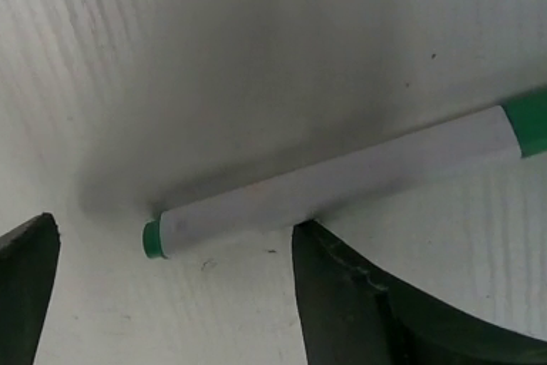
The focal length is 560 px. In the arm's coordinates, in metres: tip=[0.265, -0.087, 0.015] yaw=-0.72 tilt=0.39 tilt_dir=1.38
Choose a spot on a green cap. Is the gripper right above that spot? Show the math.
Green cap: at (151, 230)
Going straight down, the gripper lands at: (175, 231)
Error right in the picture ≈ -0.007 m
Error up in the picture ≈ -0.002 m
Picture right, in the arm's axes = (cos(yaw), sin(yaw)) = (cos(-0.72), sin(-0.72)) = (0.752, -0.659)
Picture up, in the arm's axes = (-sin(yaw), cos(yaw)) = (0.659, 0.752)
Move = error right × picture right + error up × picture up = -0.007 × (0.752, -0.659) + (-0.002) × (0.659, 0.752) = (-0.007, 0.003) m
Goal = tip + move = (0.265, -0.087) + (-0.007, 0.003) = (0.258, -0.084) m
Length of the move = √((-0.007)² + 0.003²) = 0.008 m
Lined up (within 0.02 m)? 0.008 < 0.02, so yes
